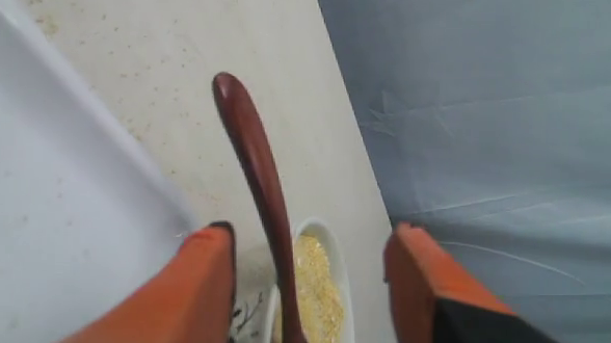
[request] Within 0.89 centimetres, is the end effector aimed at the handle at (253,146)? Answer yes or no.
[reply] No
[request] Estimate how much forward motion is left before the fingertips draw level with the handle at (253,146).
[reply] 4.6 centimetres
